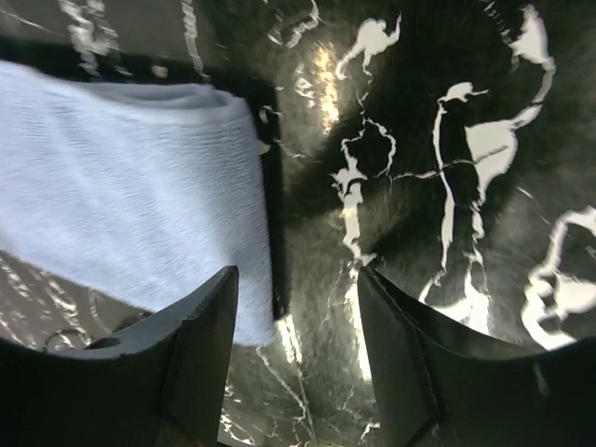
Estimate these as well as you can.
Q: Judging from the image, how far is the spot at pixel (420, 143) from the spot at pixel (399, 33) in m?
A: 0.033 m
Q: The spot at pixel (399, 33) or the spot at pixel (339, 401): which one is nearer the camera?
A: the spot at pixel (399, 33)
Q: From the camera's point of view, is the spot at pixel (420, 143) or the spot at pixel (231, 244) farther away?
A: the spot at pixel (231, 244)
